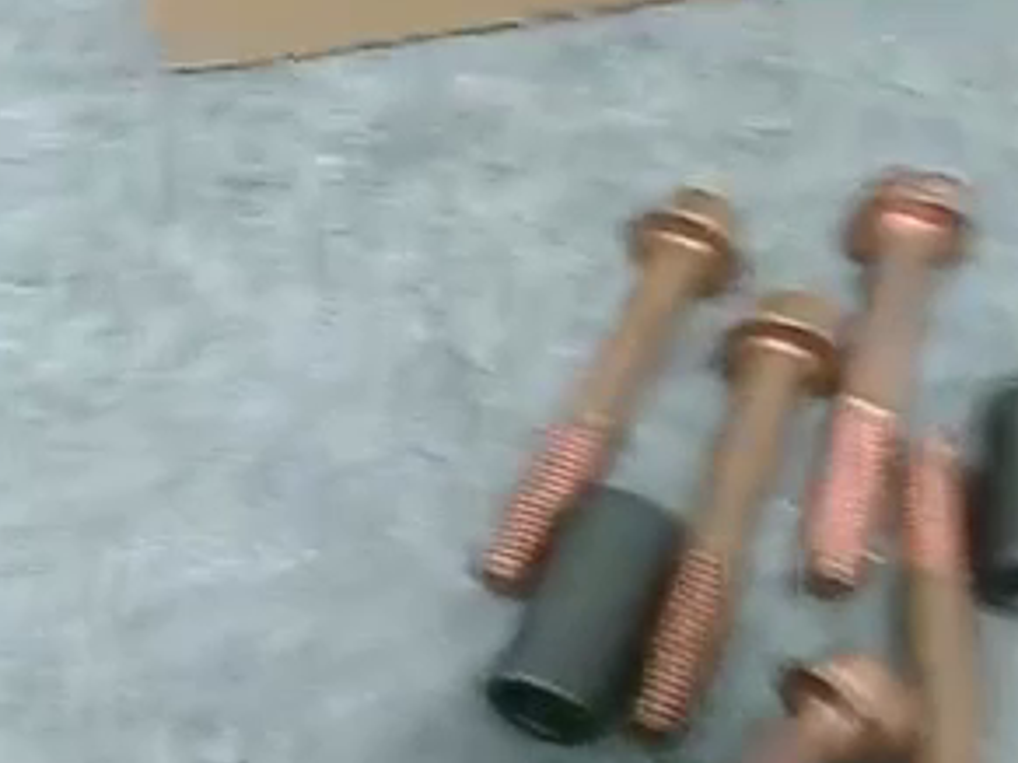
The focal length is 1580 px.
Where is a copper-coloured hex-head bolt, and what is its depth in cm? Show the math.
Location: (687, 236)
Edge pixels: (493, 532), (719, 199)
Span in pixels = sqrt((719 - 493)**2 + (532 - 199)**2) = 402 px
Physical span ~ 6.4 cm
Distance = focal length * physical span / span in pixels = 1580 * 6.4 / 402 = 25.2 cm
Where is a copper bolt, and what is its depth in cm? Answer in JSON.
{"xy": [851, 708], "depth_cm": 20.8}
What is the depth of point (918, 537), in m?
0.230
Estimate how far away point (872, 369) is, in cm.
24.2
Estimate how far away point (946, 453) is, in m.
0.236
